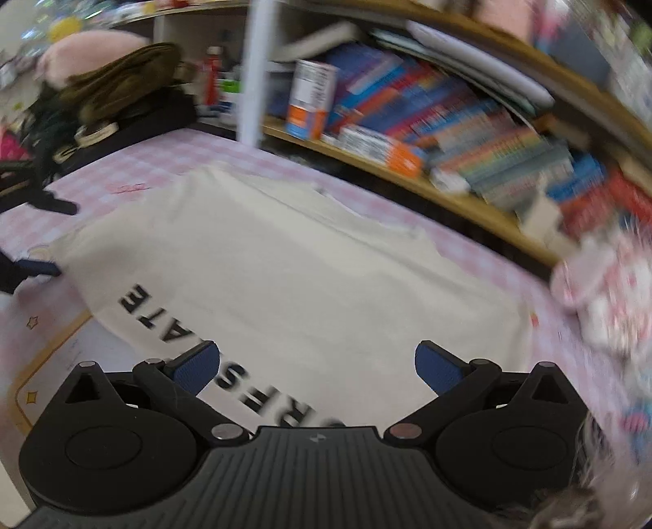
(1) How far is the spot at pixel (553, 136) beyond the spot at pixel (127, 361) as seen from the camera? Answer in a sentence.
Solution: Depth-wise, the spot at pixel (553, 136) exceeds the spot at pixel (127, 361) by 6.2 in.
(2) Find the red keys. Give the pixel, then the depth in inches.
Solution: I'd need a view that shows the red keys, and this one doesn't.
(3) Relative to the camera, is the spot at pixel (111, 138) nearer than the spot at pixel (273, 101)?
Solution: yep
(4) Give the pixel coordinates of the cream shirt.
Solution: (285, 261)
